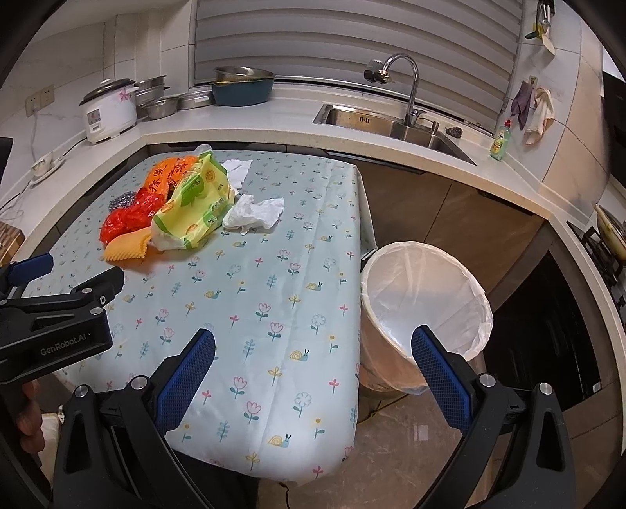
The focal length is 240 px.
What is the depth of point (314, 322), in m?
0.29
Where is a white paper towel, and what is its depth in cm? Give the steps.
Location: (246, 214)
Edge pixels: (227, 212), (278, 217)
Size in pixels = sqrt((278 - 227)**2 + (217 - 212)**2) = 51 px
Physical size ~ 8.5 cm
Distance = focal length * physical size / size in pixels = 240 * 8.5 / 51 = 40.0 cm
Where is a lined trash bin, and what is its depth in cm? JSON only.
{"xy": [414, 285], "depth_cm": 50.2}
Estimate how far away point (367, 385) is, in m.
0.44
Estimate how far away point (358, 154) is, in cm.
61.0
